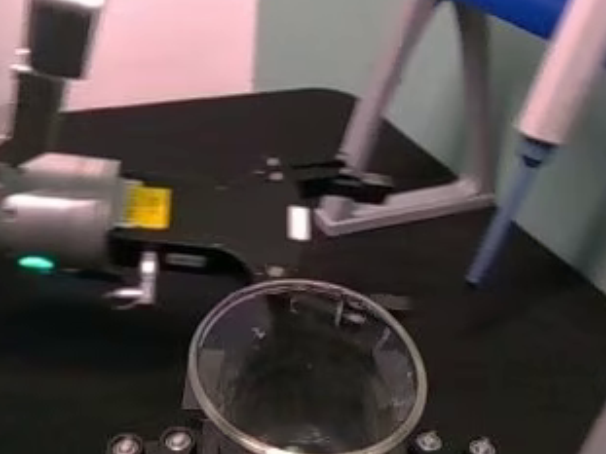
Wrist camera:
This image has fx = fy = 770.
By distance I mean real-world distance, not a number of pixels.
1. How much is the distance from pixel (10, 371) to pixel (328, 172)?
8.8in.
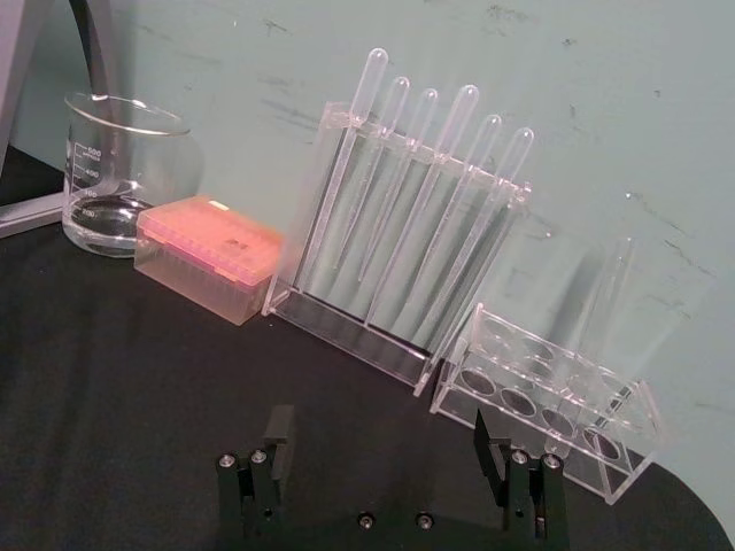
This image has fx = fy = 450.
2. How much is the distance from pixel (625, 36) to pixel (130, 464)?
16.2in.
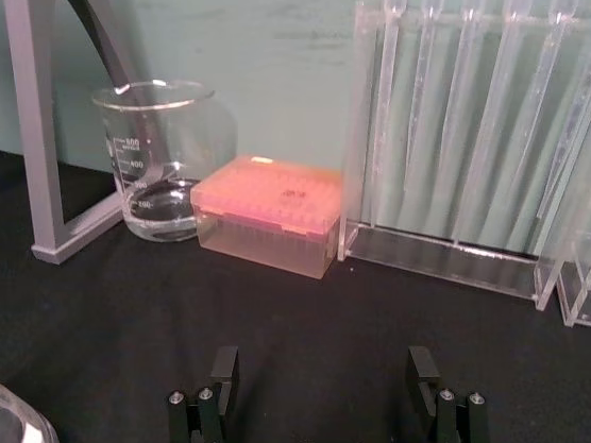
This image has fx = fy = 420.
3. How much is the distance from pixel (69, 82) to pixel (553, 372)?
20.0in.
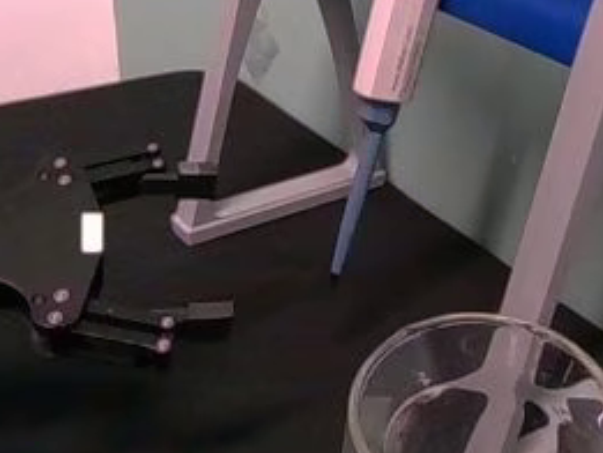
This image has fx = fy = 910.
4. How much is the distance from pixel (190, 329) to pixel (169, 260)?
8.9in.
